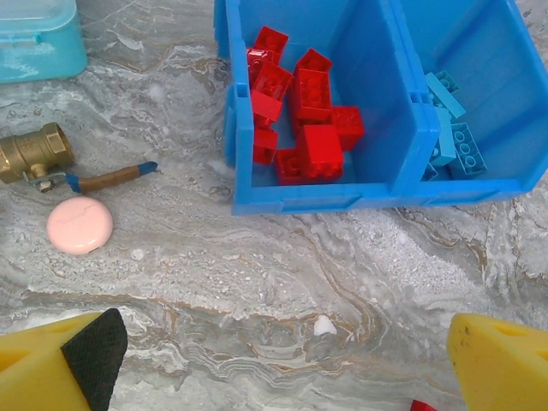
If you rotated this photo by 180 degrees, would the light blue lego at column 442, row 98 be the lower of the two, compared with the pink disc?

yes

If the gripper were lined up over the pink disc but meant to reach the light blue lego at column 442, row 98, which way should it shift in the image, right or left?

right

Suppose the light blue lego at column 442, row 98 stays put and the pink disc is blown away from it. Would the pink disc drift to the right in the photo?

no

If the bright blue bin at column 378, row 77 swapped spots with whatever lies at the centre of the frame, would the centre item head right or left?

right

